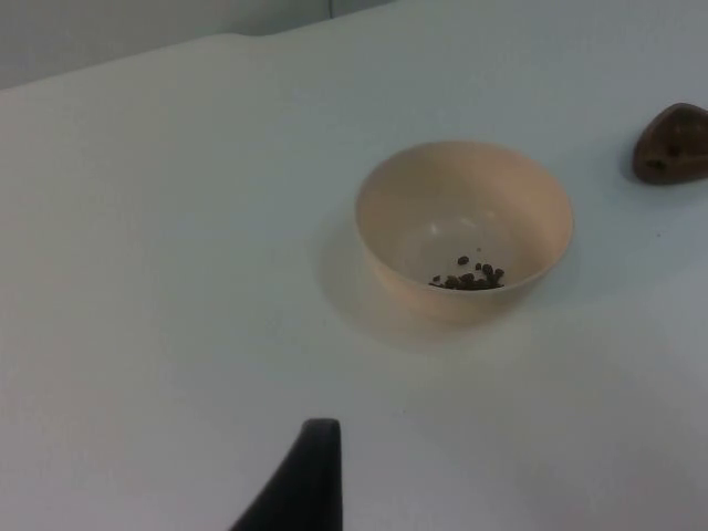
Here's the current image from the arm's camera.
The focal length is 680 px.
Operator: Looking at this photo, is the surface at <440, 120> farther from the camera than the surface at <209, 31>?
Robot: no
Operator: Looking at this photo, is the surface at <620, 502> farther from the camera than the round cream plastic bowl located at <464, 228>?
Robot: no
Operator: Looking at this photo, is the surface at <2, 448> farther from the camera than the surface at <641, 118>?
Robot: no
